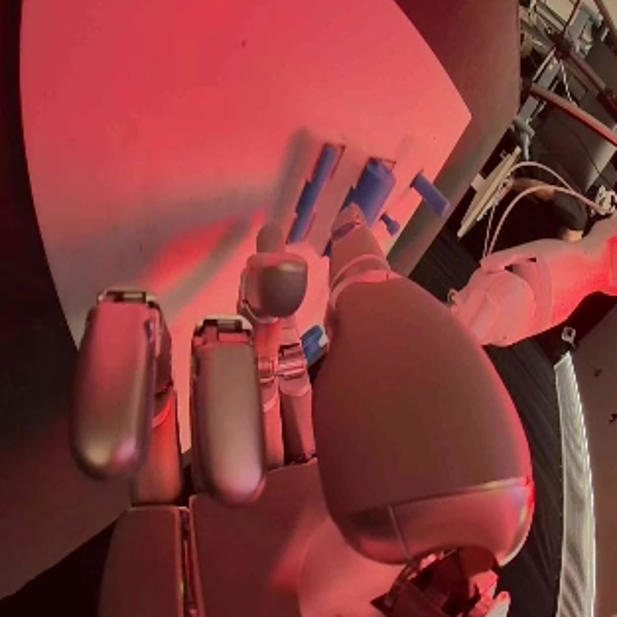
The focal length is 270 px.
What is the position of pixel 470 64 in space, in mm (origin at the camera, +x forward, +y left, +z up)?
(177, -149, 185)

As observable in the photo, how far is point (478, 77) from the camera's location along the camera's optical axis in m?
0.206

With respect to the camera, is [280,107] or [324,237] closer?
[280,107]

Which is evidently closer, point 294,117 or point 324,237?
point 294,117

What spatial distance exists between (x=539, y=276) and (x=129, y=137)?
1.576ft

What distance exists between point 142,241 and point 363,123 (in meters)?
0.128

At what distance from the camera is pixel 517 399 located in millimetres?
1581

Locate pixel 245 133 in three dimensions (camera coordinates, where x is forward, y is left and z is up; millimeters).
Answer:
(94, 25, 55)

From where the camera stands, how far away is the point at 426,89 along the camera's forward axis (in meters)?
0.159

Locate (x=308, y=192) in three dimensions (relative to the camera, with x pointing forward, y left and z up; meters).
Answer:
(0.135, 0.000, 0.050)

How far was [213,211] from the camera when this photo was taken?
110 mm

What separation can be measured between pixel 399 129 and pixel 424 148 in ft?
0.245

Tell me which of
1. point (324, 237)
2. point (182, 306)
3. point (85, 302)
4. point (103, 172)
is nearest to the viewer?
point (103, 172)

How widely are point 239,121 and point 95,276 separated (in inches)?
2.86

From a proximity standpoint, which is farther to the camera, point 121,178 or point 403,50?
point 403,50

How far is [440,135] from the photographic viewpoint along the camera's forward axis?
9.09 inches

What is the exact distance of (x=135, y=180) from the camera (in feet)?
0.243

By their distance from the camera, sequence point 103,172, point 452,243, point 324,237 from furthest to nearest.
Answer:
point 452,243
point 324,237
point 103,172

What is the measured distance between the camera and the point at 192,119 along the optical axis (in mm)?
75

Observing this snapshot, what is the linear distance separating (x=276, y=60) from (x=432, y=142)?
21.3 cm

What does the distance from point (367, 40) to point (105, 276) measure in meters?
0.141

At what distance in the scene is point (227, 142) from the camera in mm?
92

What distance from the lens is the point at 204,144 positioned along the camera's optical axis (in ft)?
0.279
